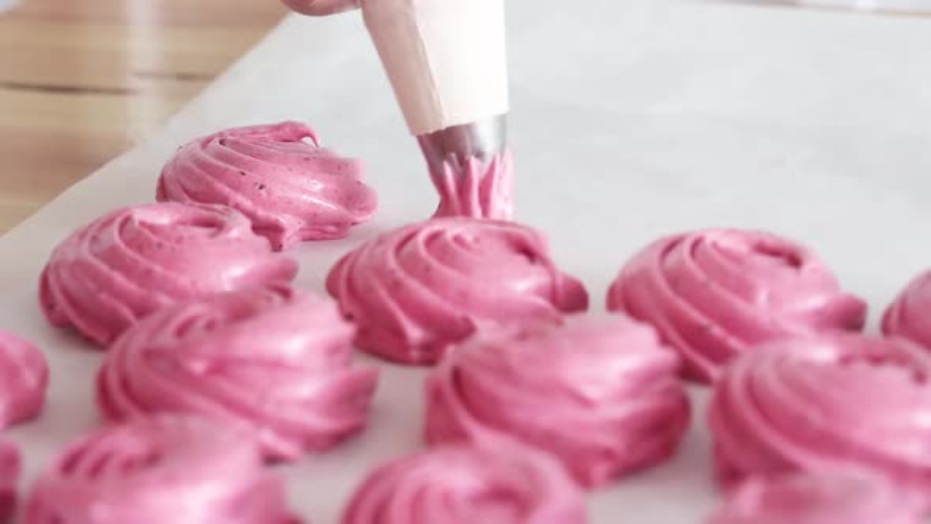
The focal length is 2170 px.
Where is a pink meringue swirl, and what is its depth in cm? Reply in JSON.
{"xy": [246, 370], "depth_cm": 42.5}
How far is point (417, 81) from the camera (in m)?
0.490
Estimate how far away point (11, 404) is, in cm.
43.6
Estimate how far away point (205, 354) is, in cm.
42.4
